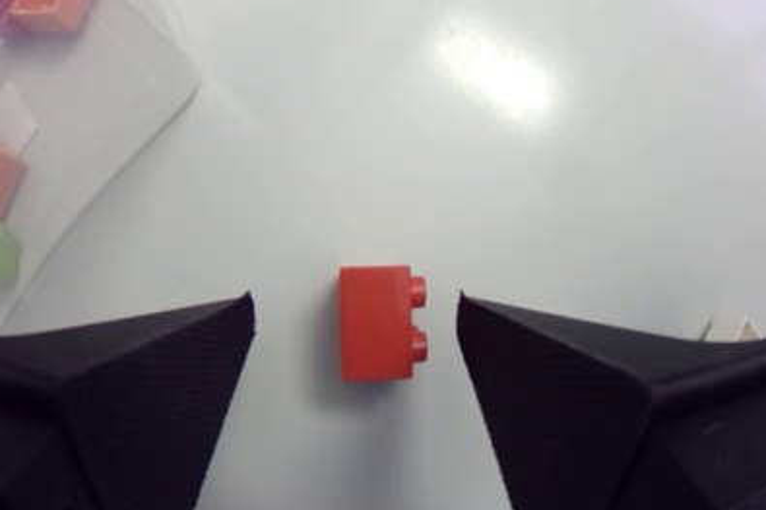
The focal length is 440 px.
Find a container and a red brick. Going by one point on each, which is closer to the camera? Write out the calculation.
Container: at (121, 51), depth ≈ 16.1 cm
Red brick: at (381, 326), depth ≈ 11.3 cm
Comparison: 11.3 < 16.1
Closer to the camera: red brick
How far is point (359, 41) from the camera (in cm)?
16.2
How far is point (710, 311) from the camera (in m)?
0.141
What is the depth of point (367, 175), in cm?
15.3
